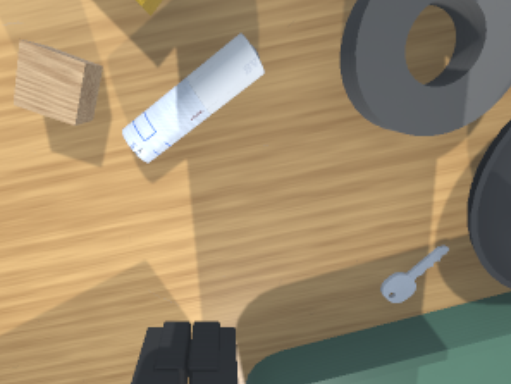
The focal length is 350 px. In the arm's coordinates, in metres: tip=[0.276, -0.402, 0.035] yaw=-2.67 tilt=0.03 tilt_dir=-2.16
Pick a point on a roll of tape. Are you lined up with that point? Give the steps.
Roll of tape: pixel (477, 12)
Spot straight below the gripper: (199, 246)
Error right in the image: about 0.112 m
Error up in the image: about 0.108 m
Image right, in the arm's axes = (cos(yaw), sin(yaw)) = (cos(-2.67), sin(-2.67)) = (-0.891, -0.454)
Image up, in the arm's axes = (-sin(yaw), cos(yaw)) = (0.454, -0.891)
Move = error right * image right + error up * image up = 0.112 * (-0.891, -0.454) + 0.108 * (0.454, -0.891) = (-0.051, -0.147) m
Goal = tip + move = (0.276, -0.402) + (-0.051, -0.147) = (0.225, -0.549) m
Distance to move = sqrt((-0.051)^2 + (-0.147)^2) = 0.156 m
Lined up (within 0.02 m)? 0.156 >= 0.02, so no
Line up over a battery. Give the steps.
Battery: pixel (195, 99)
Spot straight below the gripper: (199, 246)
Error right in the image: about 0.001 m
Error up in the image: about 0.076 m
Image right, in the arm's axes = (cos(yaw), sin(yaw)) = (cos(-2.67), sin(-2.67)) = (-0.891, -0.454)
Image up, in the arm's axes = (-sin(yaw), cos(yaw)) = (0.454, -0.891)
Move = error right * image right + error up * image up = 0.001 * (-0.891, -0.454) + 0.076 * (0.454, -0.891) = (0.034, -0.068) m
Goal = tip + move = (0.276, -0.402) + (0.034, -0.068) = (0.310, -0.470) m
Distance to move = sqrt(0.034^2 + (-0.068)^2) = 0.076 m
Lined up already (within 0.02 m)? 0.076 >= 0.02, so no
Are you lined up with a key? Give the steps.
Key: pixel (406, 281)
Spot straight below the gripper: (199, 246)
Error right in the image: about 0.121 m
Error up in the image: about -0.021 m
Image right, in the arm's axes = (cos(yaw), sin(yaw)) = (cos(-2.67), sin(-2.67)) = (-0.891, -0.454)
Image up, in the arm's axes = (-sin(yaw), cos(yaw)) = (0.454, -0.891)
Move = error right * image right + error up * image up = 0.121 * (-0.891, -0.454) + (-0.021) * (0.454, -0.891) = (-0.117, -0.036) m
Goal = tip + move = (0.276, -0.402) + (-0.117, -0.036) = (0.159, -0.438) m
Distance to move = sqrt((-0.117)^2 + (-0.036)^2) = 0.122 m
Lined up (within 0.02 m)? 0.122 >= 0.02, so no
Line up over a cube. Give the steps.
Cube: pixel (55, 83)
Spot straight below the gripper: (199, 246)
Error right in the image: about -0.053 m
Error up in the image: about 0.081 m
Image right, in the arm's axes = (cos(yaw), sin(yaw)) = (cos(-2.67), sin(-2.67)) = (-0.891, -0.454)
Image up, in the arm's axes = (-sin(yaw), cos(yaw)) = (0.454, -0.891)
Move = error right * image right + error up * image up = -0.053 * (-0.891, -0.454) + 0.081 * (0.454, -0.891) = (0.084, -0.048) m
Goal = tip + move = (0.276, -0.402) + (0.084, -0.048) = (0.360, -0.450) m
Distance to move = sqrt(0.084^2 + (-0.048)^2) = 0.097 m
Lined up already (within 0.02 m)? 0.097 >= 0.02, so no
